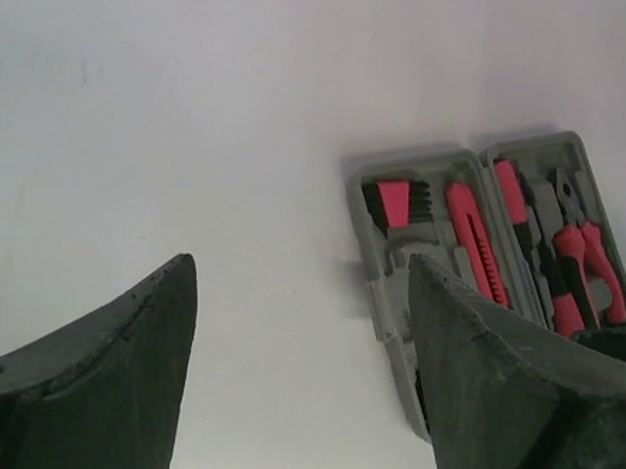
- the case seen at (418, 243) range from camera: 16.2 in
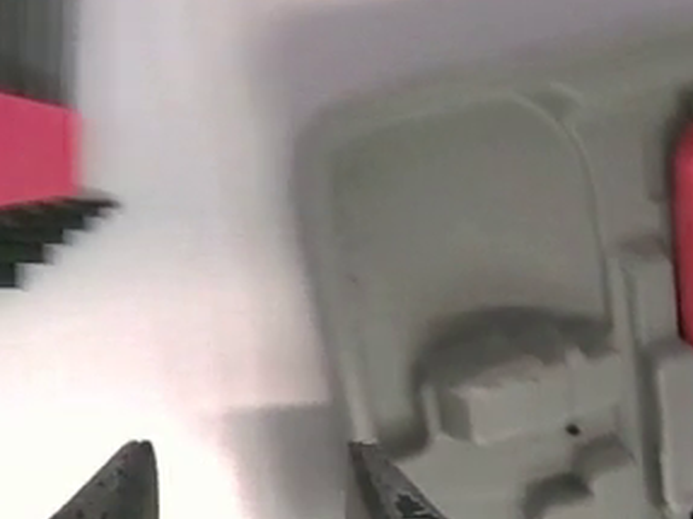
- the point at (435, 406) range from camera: 8.2 in
